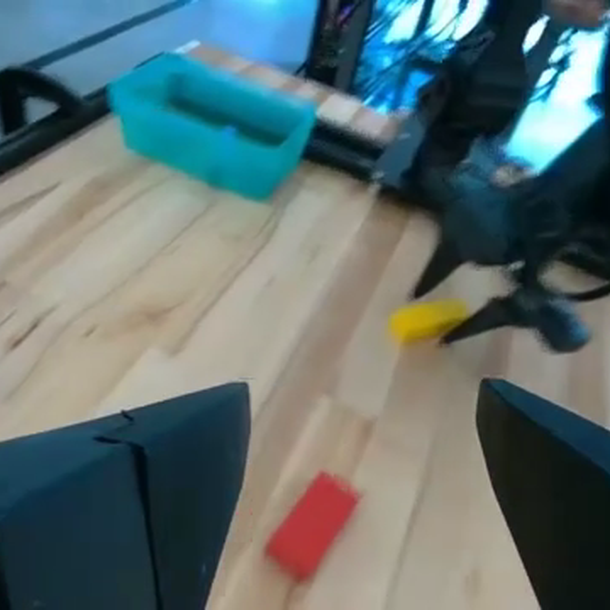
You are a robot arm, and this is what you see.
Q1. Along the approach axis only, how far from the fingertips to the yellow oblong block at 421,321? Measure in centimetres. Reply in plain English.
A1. 34.5 cm from the fingertips.

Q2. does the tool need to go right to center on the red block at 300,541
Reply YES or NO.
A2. NO.

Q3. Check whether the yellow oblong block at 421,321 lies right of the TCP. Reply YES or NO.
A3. YES.

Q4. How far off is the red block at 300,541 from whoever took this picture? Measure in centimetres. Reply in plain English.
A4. About 32.1 cm from the camera.

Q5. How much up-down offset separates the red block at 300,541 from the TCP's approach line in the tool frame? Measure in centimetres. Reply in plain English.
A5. A correction of 18.1 cm down.

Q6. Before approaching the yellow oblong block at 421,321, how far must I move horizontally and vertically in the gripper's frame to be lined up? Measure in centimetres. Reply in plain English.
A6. It's 8.2 cm right and 11.4 cm down in the gripper's frame.

